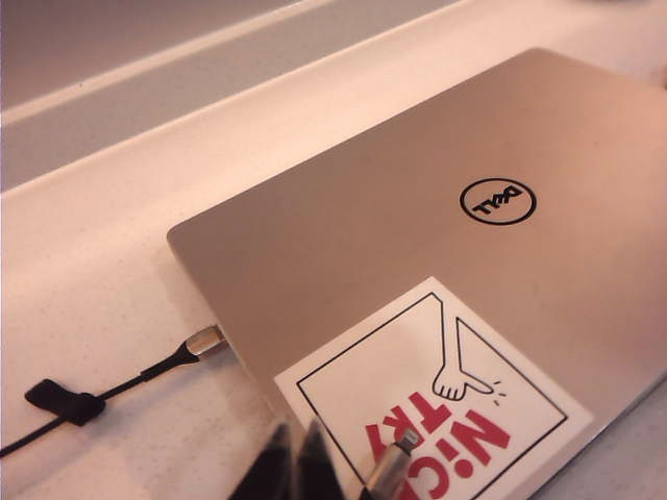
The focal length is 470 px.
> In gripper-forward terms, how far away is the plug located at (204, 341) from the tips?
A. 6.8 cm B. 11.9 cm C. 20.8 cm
B
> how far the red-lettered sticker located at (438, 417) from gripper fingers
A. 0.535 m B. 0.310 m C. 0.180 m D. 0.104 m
D
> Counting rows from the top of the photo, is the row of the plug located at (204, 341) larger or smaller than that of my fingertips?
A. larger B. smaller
B
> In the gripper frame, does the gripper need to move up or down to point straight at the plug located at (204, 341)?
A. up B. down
B
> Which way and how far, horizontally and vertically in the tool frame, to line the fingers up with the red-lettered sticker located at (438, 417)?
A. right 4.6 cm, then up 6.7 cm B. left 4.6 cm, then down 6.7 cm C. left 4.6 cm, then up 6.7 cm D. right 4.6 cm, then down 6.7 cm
D
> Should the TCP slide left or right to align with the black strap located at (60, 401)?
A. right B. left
B
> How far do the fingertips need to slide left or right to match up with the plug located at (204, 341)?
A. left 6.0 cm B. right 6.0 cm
A
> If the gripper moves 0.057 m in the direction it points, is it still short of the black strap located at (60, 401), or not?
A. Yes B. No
A
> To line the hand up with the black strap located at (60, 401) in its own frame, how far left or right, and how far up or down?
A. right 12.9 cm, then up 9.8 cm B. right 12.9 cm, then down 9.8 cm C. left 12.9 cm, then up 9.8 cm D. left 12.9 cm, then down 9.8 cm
D
